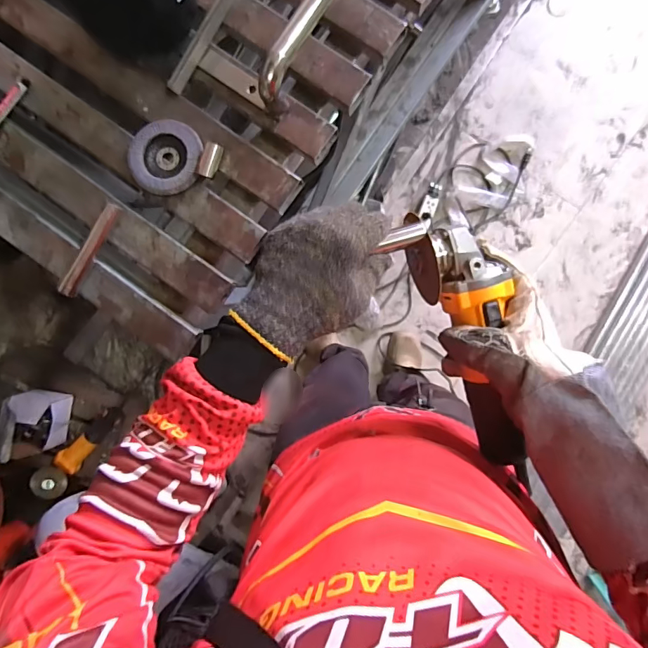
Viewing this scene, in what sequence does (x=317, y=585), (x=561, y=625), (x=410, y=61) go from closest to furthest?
(x=561, y=625), (x=317, y=585), (x=410, y=61)

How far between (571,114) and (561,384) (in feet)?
3.95

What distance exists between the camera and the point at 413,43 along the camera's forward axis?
1052mm

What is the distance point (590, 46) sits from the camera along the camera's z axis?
3.829 ft

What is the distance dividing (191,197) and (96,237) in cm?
12.2

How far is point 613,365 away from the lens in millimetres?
1227

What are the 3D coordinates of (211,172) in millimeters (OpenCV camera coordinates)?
(-132, -183, 496)

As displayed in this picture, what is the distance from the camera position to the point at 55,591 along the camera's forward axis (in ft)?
0.92

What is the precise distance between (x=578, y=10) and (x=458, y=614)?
5.227 ft

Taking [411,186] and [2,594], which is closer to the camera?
[2,594]

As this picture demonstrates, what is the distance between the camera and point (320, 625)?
9.58 inches

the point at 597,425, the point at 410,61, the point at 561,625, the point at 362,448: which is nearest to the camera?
the point at 561,625

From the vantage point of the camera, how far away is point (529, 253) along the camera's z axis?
1.25 m

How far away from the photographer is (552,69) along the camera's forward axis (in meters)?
1.18

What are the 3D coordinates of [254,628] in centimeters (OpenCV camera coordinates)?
(-3.9, 17.3, 26.7)

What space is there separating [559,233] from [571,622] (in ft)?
4.04

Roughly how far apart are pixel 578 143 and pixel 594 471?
1216mm

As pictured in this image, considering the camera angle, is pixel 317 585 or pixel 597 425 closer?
pixel 317 585

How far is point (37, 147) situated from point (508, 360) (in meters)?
0.59

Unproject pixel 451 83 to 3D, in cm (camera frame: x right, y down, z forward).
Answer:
(39.2, -73.8, 121.4)

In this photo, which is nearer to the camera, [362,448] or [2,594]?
[2,594]

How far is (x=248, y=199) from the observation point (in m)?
0.53

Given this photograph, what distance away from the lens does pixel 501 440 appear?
470 mm
